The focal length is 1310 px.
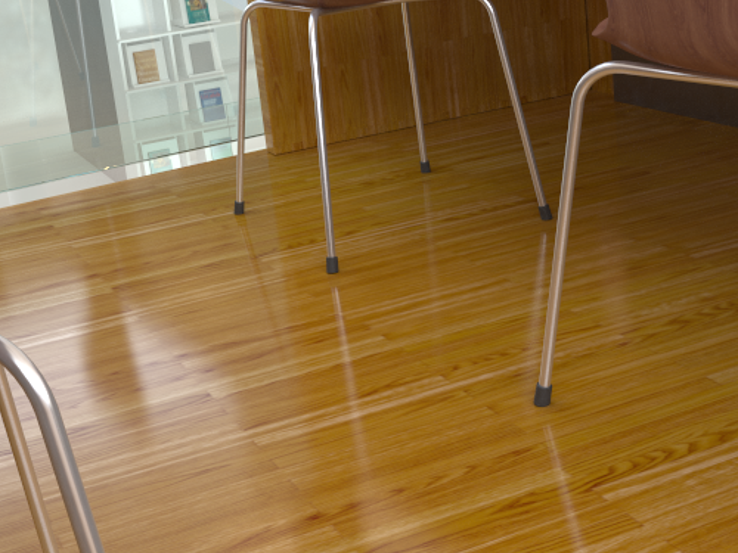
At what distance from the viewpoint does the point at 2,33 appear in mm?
2364

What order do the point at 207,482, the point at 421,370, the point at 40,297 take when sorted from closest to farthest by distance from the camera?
the point at 207,482 < the point at 421,370 < the point at 40,297

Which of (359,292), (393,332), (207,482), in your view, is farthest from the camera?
(359,292)

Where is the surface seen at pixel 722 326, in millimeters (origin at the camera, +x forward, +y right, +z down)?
(1539, 411, 57)

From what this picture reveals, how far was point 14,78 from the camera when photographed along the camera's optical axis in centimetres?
239

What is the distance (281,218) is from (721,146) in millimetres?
792

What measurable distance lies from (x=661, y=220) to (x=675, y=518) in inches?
34.2

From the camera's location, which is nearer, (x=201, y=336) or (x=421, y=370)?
(x=421, y=370)

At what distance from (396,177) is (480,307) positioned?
715mm

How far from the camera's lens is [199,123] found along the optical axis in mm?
2595

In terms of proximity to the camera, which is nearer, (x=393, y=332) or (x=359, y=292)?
(x=393, y=332)

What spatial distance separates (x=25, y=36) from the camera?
2385mm

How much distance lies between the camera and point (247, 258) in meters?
1.99

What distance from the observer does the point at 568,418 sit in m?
1.35

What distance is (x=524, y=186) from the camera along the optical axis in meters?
2.21

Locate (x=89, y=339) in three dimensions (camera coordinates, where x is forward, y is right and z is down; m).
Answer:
(1.73, -0.37, 0.08)

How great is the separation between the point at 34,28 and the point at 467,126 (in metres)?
0.89

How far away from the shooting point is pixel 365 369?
5.02 ft

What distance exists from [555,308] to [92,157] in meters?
1.39

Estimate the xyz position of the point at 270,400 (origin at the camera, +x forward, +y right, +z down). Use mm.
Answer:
(1476, -110, 138)

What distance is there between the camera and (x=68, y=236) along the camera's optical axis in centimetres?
222

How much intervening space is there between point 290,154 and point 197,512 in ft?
4.79

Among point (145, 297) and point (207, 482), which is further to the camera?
point (145, 297)
